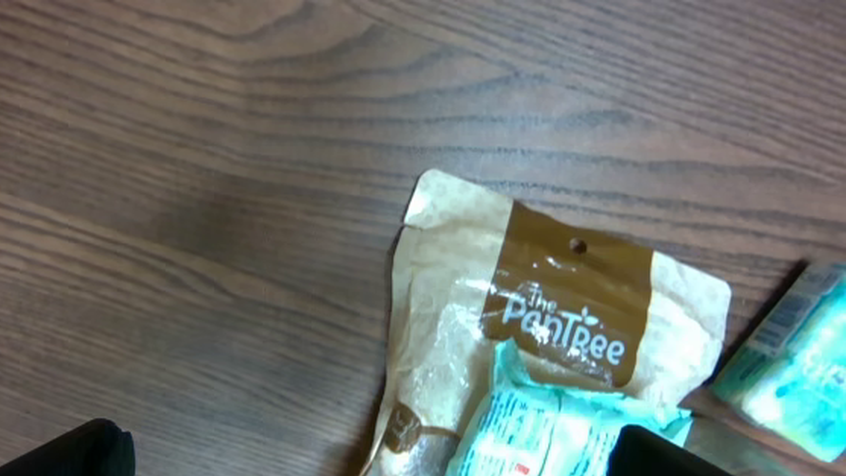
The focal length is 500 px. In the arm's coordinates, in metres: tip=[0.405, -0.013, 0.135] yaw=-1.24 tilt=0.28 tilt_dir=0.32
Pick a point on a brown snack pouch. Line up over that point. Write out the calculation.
Brown snack pouch: at (611, 314)
Where the gripper would land: (359, 295)
Offset right in the picture ≈ 0.107 m
Offset up in the picture ≈ -0.002 m
Picture right, in the arm's axes = (cos(yaw), sin(yaw)) = (cos(-1.24), sin(-1.24)) = (0.325, -0.946)
Picture up, in the arm's axes = (-sin(yaw), cos(yaw)) = (0.946, 0.325)
Move = offset right × picture right + offset up × picture up = 0.107 × (0.325, -0.946) + (-0.002) × (0.946, 0.325) = (0.033, -0.102) m
New position = tip + move = (0.405, -0.013) + (0.033, -0.102) = (0.438, -0.115) m
Length of the move = √(0.033² + (-0.102)²) = 0.107 m
Already lined up (within 0.02 m)? 0.107 ≥ 0.02, so no
